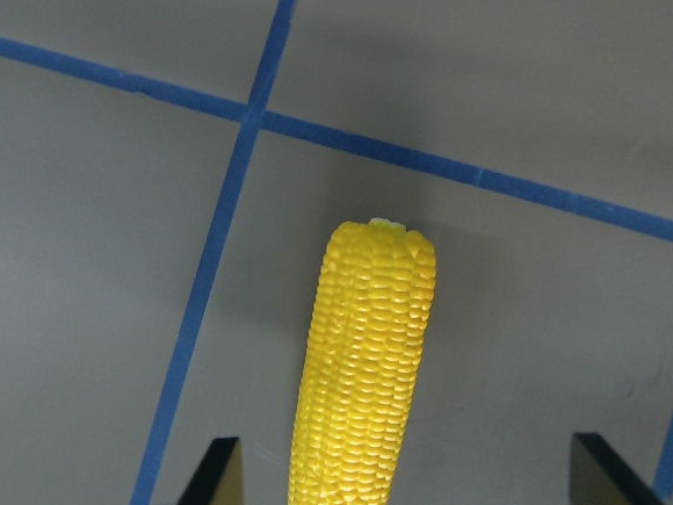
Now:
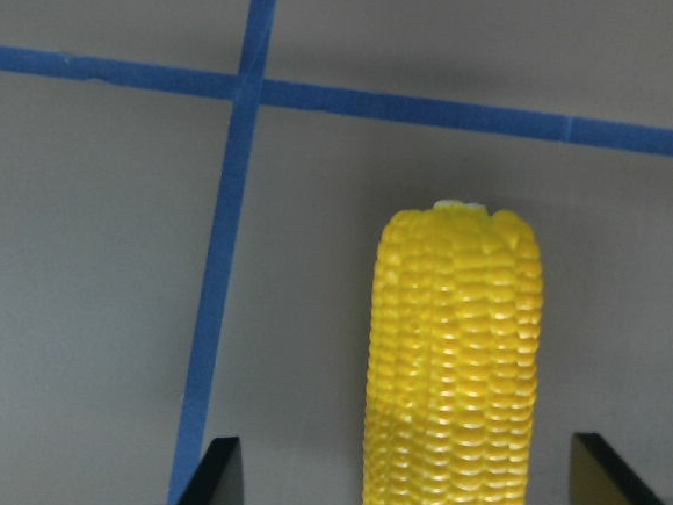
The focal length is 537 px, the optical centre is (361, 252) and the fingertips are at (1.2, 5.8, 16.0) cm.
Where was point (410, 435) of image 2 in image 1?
[329, 372]
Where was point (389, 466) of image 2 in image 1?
[313, 392]
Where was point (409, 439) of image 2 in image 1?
[328, 375]
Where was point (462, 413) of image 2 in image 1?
[364, 361]
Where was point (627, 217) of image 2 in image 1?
[511, 245]
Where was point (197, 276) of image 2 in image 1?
[199, 249]
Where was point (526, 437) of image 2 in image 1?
[407, 384]
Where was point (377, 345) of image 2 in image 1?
[317, 311]
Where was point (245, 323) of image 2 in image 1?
[229, 287]
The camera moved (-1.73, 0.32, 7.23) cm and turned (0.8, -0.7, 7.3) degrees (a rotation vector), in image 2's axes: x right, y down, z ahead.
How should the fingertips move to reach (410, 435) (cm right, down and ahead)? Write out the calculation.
In image 1: (329, 372)
Lens distortion: small
Corrected for the turn = (329, 372) rotated by (-0.8, 0.7, -7.3) degrees = (351, 383)
Disparity in x = 351 - 410 = -59 px
Pixels from centre = 351 - 361 = -10 px
Depth = (focal length · move right - pixels from centre · move ahead) / disparity = (537 · (-1.73) - (-10) · 7.23) / (-59) = (-929.01 - (-72.3)) / (-59) = -856.71 / (-59) = 14.5 cm
Right of the camera = (x - centre x) · depth / focal length = (410 - 361) · 14.5 / 537 = 1.3 cm
Down from the camera = (y - centre y) · depth / focal length = (435 - 252) · 14.5 / 537 = 4.9 cm
Offset = (right, down, depth) - fingertips = (1.3, 4.9, 14.5) - (1.2, 5.8, 16.0) = (0.1, -0.9, -1.5) cm
If I closed now, would that point be between the fingertips? maybe
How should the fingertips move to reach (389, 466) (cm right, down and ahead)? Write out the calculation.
In image 1: (313, 392)
Lens distortion: small
Corrected for the turn = (313, 392) rotated by (-0.8, 0.7, -7.3) degrees = (338, 404)
Disparity in y = 404 - 466 = -62 px
Pixels from centre = 404 - 252 = 152 px
Depth = (focal length · move down - pixels from centre · move ahead) / disparity = (537 · 0.32 - 152 · 7.23) / (-62) = (171.84 - 1098.96) / (-62) = -927.12 / (-62) = 15.0 cm
Right of the camera = (x - centre x) · depth / focal length = (389 - 361) · 15.0 / 537 = 0.8 cm
Down from the camera = (y - centre y) · depth / focal length = (466 - 252) · 15.0 / 537 = 6.0 cm
Offset = (right, down, depth) - fingertips = (0.8, 6.0, 15.0) - (1.2, 5.8, 16.0) = (-0.4, 0.2, -1.0) cm
If I closed now, would that point be between the fingertips? yes
